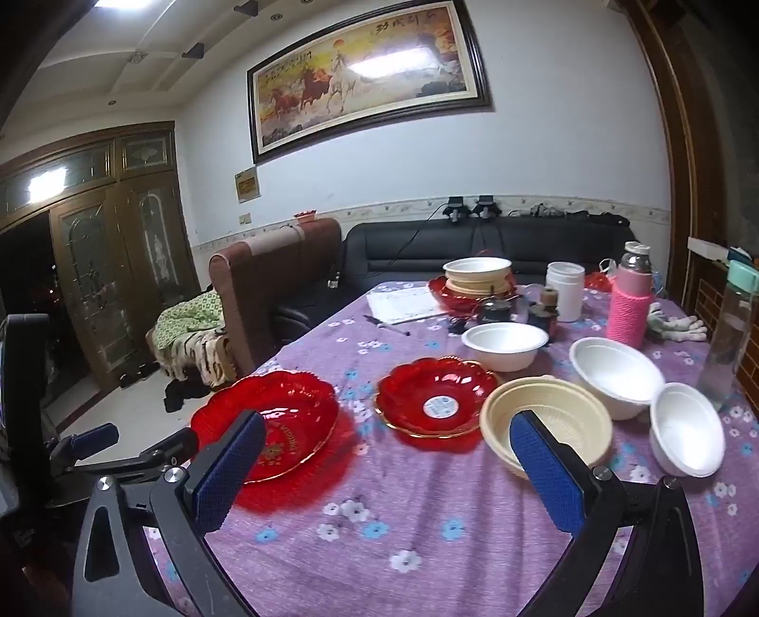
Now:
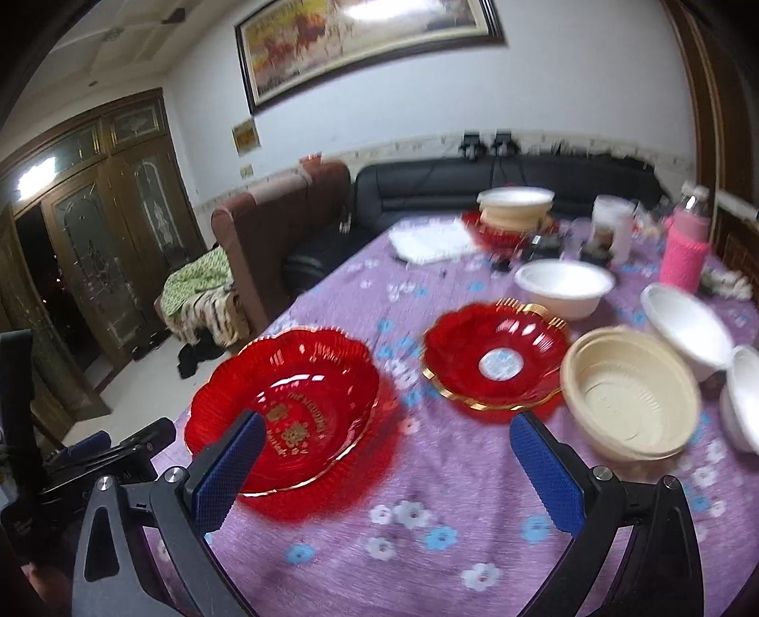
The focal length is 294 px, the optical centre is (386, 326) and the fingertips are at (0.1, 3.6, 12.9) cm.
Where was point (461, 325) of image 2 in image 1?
[410, 375]
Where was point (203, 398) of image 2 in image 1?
[200, 416]
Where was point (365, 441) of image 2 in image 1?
[326, 456]
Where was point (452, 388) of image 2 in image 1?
[396, 423]
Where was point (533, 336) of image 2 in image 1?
[471, 385]
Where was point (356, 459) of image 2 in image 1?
[318, 470]
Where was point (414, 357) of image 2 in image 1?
[371, 399]
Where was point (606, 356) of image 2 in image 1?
[530, 399]
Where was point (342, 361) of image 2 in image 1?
[314, 397]
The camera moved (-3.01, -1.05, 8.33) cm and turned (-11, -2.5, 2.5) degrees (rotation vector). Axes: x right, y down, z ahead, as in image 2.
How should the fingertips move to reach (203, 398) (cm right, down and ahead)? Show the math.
Same point in image 1: (200, 416)
Lens distortion: too large to triangulate
Estimated depth: about 25.4 cm
Right of the camera: about -19.0 cm
Down from the camera: about 7.4 cm
Offset = (right, down, depth) - fingertips = (-19.0, 7.4, 25.4) - (0.1, 3.6, 12.9) = (-19.1, 3.8, 12.5) cm
Between the fingers? no
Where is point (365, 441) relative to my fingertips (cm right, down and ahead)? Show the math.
Same point in image 1: (326, 456)
Lens distortion: too large to triangulate
Estimated depth: about 24.1 cm
Right of the camera: about -1.9 cm
Down from the camera: about 9.9 cm
Offset = (right, down, depth) - fingertips = (-1.9, 9.9, 24.1) - (0.1, 3.6, 12.9) = (-2.0, 6.3, 11.2) cm
Between the fingers? no
